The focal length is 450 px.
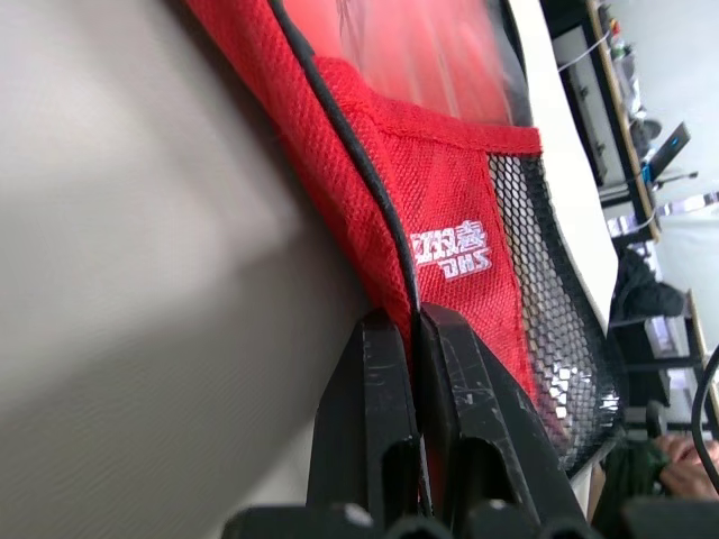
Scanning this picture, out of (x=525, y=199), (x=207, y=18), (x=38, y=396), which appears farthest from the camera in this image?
(x=525, y=199)

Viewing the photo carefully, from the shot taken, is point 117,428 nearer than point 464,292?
Yes

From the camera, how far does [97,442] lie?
0.227ft

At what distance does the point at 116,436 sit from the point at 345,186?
2.27 inches

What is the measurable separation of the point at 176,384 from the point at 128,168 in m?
0.040

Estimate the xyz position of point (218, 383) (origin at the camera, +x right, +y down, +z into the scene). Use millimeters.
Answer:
(-27, 21, 84)

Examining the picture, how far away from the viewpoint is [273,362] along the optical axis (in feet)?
0.307

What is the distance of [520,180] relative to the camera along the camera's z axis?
17.3cm

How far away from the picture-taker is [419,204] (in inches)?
4.74

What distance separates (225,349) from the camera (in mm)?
87

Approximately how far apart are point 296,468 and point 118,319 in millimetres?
47

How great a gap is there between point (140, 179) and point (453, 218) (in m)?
0.083

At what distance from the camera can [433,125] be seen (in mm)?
133

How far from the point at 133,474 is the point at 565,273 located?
16.9 centimetres

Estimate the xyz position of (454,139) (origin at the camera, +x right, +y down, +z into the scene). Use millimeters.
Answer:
(30, -42, 139)

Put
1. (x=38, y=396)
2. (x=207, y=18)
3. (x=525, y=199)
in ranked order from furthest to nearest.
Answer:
(x=525, y=199) → (x=207, y=18) → (x=38, y=396)

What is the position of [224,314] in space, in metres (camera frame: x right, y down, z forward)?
(-0.027, 0.009, 0.088)

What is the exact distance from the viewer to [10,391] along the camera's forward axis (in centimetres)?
6.3

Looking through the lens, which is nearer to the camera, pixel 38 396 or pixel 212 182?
pixel 38 396

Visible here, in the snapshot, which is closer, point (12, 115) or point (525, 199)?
point (12, 115)

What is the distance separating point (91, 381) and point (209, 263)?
0.029 meters

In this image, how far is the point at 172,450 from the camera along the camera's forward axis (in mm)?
76

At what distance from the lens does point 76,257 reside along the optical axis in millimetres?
72
